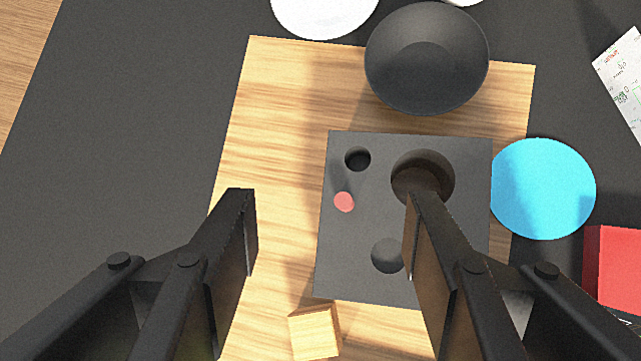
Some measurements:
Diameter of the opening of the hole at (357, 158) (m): 0.020 metres
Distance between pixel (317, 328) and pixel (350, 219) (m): 0.097 metres
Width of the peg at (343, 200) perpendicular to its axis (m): 0.013 metres
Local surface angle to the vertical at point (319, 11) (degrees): 90°
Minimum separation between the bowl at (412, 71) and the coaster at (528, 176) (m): 0.056 metres
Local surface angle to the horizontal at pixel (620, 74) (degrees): 90°
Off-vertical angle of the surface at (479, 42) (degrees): 29°
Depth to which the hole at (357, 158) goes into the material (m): 0.033 metres
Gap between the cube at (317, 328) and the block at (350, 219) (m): 0.013 metres
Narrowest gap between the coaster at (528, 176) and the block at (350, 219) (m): 0.012 metres
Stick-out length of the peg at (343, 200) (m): 0.019 metres
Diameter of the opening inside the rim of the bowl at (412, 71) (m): 0.102 metres
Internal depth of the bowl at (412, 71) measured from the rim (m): 0.027 metres
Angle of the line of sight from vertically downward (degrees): 13°
